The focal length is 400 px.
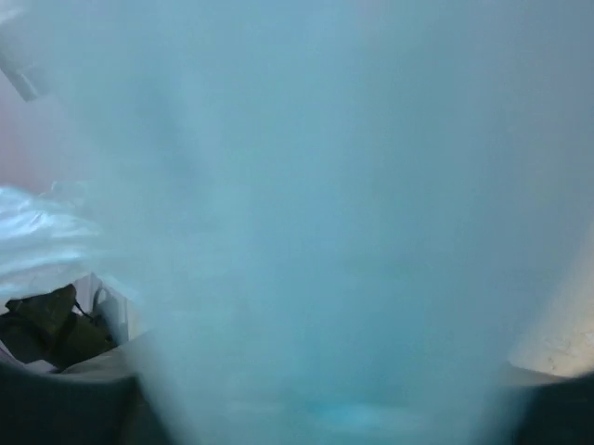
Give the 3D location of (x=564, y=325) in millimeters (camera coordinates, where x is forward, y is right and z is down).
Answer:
(299, 204, 79)

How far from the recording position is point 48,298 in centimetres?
45.3

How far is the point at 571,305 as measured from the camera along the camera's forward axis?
307 mm

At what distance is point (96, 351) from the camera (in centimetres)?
51.0

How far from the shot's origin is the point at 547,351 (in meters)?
0.29

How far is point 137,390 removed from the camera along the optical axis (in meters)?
0.07

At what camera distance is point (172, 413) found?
0.09 meters

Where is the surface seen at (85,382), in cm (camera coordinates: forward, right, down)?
(5.6, -2.9, 2.2)

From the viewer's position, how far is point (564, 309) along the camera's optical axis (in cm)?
30.8

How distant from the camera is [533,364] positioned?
0.955 feet

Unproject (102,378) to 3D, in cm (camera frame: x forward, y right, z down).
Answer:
(6.2, -3.0, 2.4)

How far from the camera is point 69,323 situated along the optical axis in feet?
1.58
